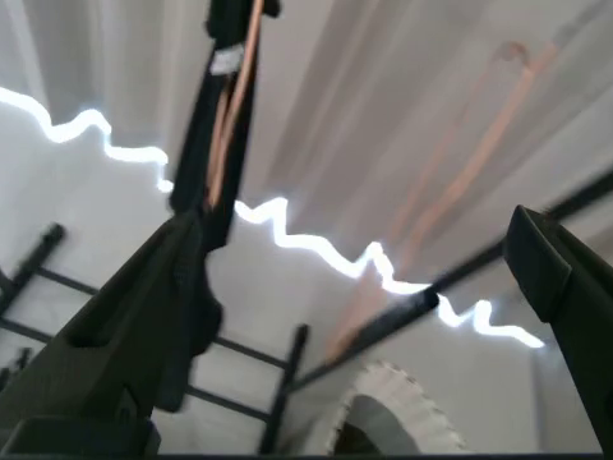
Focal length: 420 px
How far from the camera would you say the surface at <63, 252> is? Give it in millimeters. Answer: 1098 mm
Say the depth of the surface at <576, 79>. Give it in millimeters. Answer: 756 mm
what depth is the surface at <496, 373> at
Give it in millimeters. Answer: 1372 mm
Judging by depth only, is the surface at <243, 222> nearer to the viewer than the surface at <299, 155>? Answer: no
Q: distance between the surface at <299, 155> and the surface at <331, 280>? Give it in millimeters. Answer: 419 mm
